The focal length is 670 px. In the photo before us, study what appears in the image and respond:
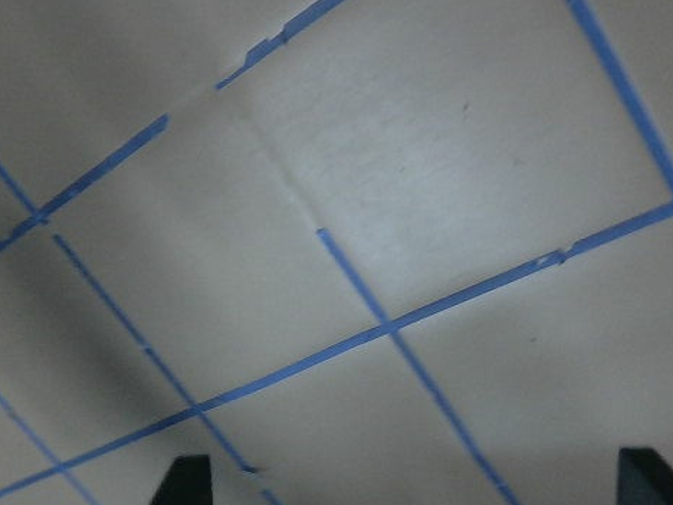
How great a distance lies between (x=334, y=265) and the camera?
0.550 metres

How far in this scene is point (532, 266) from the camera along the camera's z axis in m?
0.495

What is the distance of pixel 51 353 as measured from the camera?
2.336 feet

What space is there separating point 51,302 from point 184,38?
32.4 cm

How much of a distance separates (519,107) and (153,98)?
0.282 metres

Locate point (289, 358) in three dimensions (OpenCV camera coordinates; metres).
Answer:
(-0.042, 0.096, 0.613)

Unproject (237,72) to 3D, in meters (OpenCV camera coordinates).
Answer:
(-0.073, -0.134, 0.496)

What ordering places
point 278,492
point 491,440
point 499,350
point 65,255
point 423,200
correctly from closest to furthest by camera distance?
point 423,200
point 499,350
point 491,440
point 65,255
point 278,492

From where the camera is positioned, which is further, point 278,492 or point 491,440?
point 278,492

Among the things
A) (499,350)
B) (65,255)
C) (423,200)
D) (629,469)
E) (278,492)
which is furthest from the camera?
(278,492)

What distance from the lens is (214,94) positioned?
1.673ft

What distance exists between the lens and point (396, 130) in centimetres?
47.8

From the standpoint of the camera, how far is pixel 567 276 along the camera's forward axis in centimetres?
49.0

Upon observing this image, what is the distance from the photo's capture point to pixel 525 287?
19.85 inches

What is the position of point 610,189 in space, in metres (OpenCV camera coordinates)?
(0.187, -0.043, 0.450)

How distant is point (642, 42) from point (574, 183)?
101 mm

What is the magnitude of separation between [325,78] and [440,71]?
84 millimetres

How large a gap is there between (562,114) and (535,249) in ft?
0.339

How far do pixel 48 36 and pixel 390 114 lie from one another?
0.928 ft

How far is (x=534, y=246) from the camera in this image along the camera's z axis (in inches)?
19.16

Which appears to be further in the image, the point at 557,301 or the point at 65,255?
the point at 65,255

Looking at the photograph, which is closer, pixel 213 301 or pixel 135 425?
pixel 213 301

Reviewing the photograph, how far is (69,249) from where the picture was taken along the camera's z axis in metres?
0.635
